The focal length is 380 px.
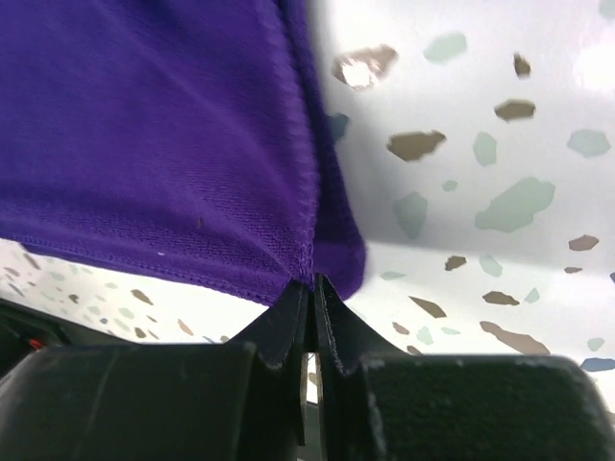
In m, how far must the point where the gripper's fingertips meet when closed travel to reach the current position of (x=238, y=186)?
0.051

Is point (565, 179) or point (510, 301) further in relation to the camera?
point (510, 301)

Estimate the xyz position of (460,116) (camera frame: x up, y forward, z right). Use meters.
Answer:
(0.037, 0.117, 0.045)

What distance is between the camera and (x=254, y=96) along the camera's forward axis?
135mm

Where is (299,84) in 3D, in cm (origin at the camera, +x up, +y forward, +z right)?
(5.1, 12.8, -0.5)

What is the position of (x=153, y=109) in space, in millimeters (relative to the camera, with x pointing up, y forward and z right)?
(53, 156, -67)

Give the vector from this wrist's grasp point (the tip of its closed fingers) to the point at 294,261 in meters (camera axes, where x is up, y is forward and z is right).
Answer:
(0.008, 0.001, -0.007)

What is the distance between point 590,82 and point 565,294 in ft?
0.262

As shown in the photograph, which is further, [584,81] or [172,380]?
[584,81]

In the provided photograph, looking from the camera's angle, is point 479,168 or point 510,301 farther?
point 510,301

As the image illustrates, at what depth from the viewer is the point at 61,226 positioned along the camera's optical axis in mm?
217

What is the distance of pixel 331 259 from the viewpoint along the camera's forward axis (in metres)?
0.165

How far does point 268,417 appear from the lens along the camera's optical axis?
0.153 feet

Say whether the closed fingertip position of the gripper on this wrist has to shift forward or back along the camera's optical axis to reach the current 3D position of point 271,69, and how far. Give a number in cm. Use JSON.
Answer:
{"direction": "back", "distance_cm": 2.2}

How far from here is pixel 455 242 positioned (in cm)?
14.7

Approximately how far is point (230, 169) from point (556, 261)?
5.15 inches

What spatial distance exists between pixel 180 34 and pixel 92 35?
4.3 cm

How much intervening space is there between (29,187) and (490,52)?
0.250 metres

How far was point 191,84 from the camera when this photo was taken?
140 mm

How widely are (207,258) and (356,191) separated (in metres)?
0.083

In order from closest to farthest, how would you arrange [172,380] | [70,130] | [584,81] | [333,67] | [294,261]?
[172,380]
[584,81]
[333,67]
[294,261]
[70,130]

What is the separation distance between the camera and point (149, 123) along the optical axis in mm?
161

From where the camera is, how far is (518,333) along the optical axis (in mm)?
164

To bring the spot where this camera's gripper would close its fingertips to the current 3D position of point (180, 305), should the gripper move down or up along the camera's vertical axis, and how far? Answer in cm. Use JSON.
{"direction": "down", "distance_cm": 3.3}

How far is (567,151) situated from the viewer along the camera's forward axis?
0.111 m

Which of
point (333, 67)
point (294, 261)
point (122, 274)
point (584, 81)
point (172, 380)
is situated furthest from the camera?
point (122, 274)

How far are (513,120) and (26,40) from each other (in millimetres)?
196
